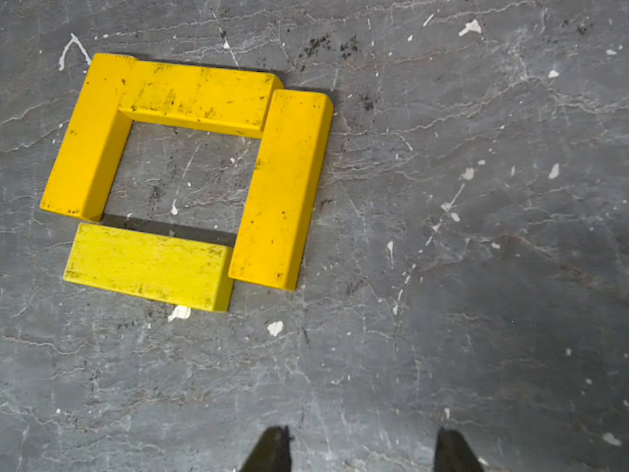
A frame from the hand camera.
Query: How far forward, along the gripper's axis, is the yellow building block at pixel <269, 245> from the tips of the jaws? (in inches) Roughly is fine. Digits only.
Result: 4
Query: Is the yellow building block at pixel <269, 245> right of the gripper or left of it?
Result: left
